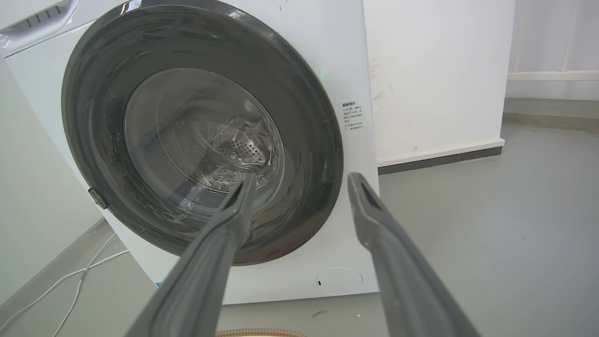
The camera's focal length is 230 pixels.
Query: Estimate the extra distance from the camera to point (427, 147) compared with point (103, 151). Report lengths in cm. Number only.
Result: 60.4
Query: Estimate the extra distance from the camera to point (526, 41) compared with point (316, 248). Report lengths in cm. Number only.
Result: 57.3
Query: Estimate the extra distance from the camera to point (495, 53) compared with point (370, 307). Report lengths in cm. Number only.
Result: 24.5
